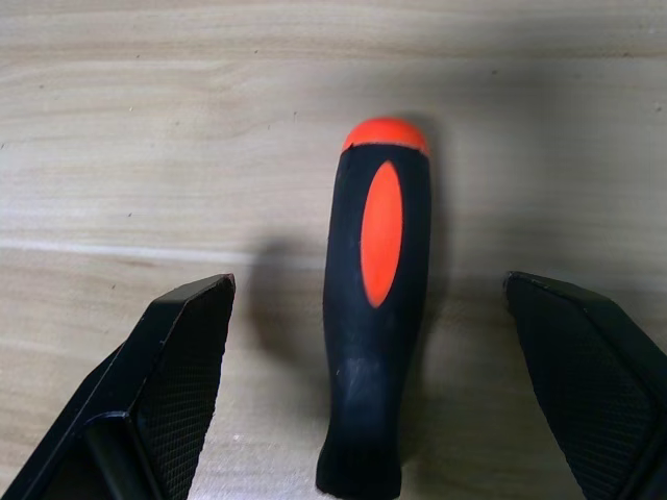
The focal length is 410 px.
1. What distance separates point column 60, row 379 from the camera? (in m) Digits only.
0.124
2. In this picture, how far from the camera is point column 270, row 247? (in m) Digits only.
0.125
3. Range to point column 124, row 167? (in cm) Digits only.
14.3
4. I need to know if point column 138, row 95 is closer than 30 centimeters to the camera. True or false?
True.
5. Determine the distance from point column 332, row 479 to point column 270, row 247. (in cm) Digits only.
6.5
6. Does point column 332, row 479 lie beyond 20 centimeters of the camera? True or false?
False.
